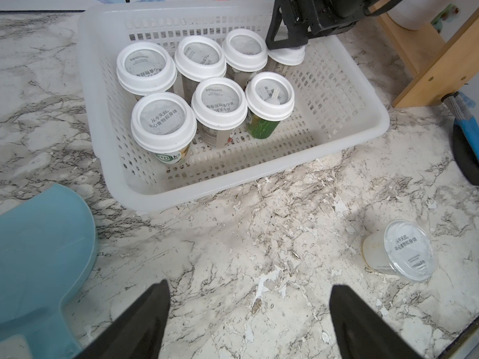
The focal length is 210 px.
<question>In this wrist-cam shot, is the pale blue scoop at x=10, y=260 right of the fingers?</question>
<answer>No.</answer>
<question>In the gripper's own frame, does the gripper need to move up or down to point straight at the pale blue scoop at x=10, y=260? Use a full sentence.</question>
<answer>To aim directly at the pale blue scoop at x=10, y=260, the end effector must shift, in its own frame, down.</answer>
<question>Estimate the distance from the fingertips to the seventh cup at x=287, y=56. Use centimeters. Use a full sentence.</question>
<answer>The seventh cup at x=287, y=56 sits 31.7 cm from the gripper's fingertips.</answer>
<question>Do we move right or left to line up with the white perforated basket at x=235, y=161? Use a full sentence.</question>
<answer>To reach the white perforated basket at x=235, y=161, the hand has to go left.</answer>
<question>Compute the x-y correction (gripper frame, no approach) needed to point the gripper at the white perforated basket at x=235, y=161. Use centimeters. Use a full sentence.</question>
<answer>The in-plane displacement from the gripper axis to the white perforated basket at x=235, y=161 amounts to 2.1 cm left and 4.4 cm down.</answer>
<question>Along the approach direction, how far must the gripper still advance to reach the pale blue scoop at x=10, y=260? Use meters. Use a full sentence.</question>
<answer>In the pointing direction, the distance still to close between the jaws and the pale blue scoop at x=10, y=260 is 0.100 m.</answer>
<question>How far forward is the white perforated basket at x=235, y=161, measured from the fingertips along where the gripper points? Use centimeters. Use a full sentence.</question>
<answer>The forward distance from the fingertips along the tool axis to the white perforated basket at x=235, y=161 is 24.2 cm.</answer>
